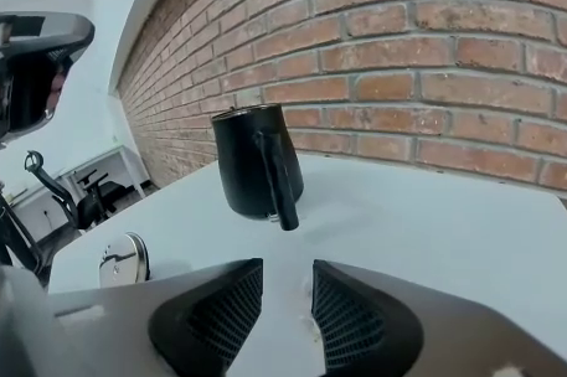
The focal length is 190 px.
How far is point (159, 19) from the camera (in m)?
0.605
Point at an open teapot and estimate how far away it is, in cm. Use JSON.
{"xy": [256, 177], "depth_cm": 23.9}
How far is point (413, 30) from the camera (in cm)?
22.1
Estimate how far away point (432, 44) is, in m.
0.215
